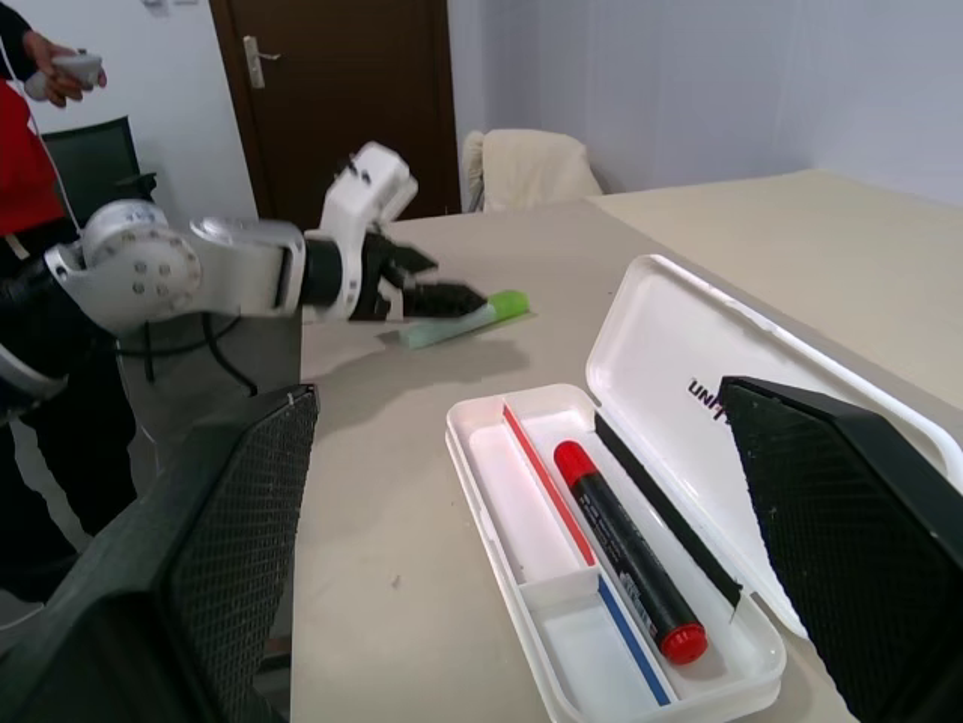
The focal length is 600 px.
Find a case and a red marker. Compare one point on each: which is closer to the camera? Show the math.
Case: pixel (677, 335), depth ≈ 30.4 cm
Red marker: pixel (677, 631), depth ≈ 21.4 cm
Comparison: 21.4 < 30.4
Closer to the camera: red marker
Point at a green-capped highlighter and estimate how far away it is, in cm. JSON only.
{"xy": [506, 305], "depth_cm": 49.5}
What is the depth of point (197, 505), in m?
0.061
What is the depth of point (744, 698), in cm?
20.0
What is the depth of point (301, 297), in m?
0.384
